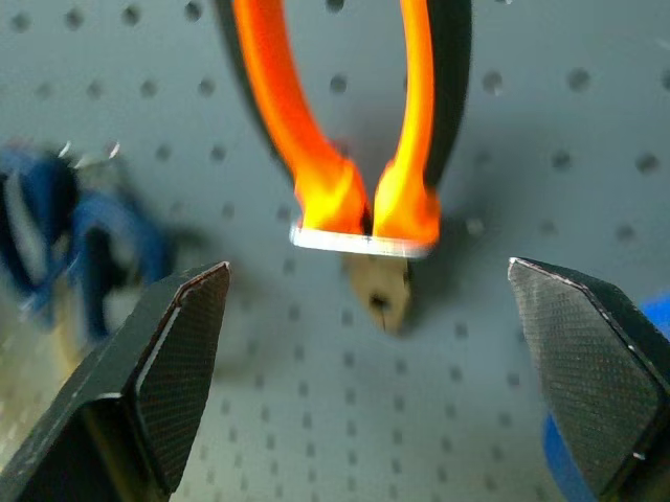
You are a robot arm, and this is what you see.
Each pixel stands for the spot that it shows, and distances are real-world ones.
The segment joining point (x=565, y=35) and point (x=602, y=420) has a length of 12 cm.
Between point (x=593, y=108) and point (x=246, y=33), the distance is 12 cm.
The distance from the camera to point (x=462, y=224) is 16 cm.
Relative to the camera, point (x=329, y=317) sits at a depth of 20 cm.
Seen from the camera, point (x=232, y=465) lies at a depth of 28 cm.
